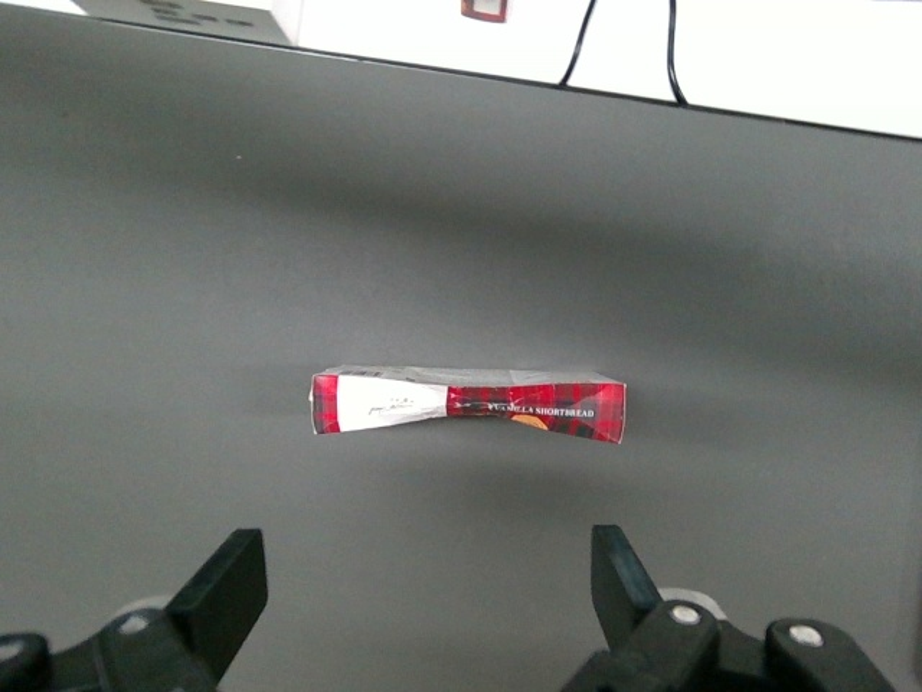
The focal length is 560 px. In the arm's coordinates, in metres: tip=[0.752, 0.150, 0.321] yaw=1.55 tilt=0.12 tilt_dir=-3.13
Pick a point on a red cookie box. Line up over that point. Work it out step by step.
Red cookie box: pixel (470, 407)
Going straight down, the gripper lands at: (446, 417)
Offset right in the picture ≈ 0.016 m
Offset up in the picture ≈ 0.007 m
Picture right, in the arm's axes = (cos(yaw), sin(yaw)) = (cos(1.55), sin(1.55)) = (0.021, 1.000)
Picture up, in the arm's axes = (-sin(yaw), cos(yaw)) = (-1.000, 0.021)
Move = offset right * picture right + offset up * picture up = 0.016 * (0.021, 1.000) + 0.007 * (-1.000, 0.021) = (-0.007, 0.016) m
Goal = tip + move = (0.752, 0.150) + (-0.007, 0.016) = (0.745, 0.166) m
Length of the move = sqrt((-0.007)^2 + 0.016^2) = 0.017 m
Lined up to begin with (within 0.02 m)? 0.017 < 0.02, so yes
